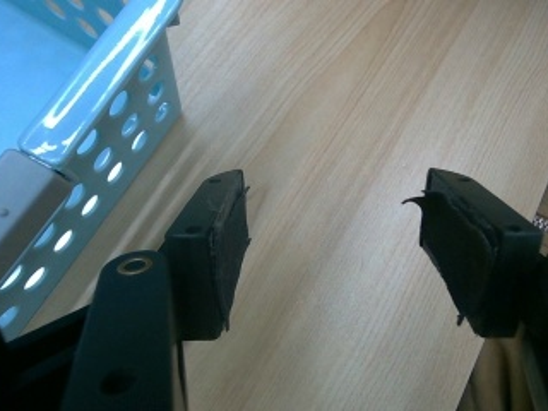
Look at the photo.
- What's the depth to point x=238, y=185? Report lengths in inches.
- 4.0 inches
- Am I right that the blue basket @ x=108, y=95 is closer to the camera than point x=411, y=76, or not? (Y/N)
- Y
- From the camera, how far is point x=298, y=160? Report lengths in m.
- 0.178 meters
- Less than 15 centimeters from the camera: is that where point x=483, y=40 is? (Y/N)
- N
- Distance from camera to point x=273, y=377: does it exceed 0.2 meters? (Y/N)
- N
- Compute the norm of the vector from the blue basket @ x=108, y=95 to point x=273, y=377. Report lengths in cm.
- 12.3 centimeters
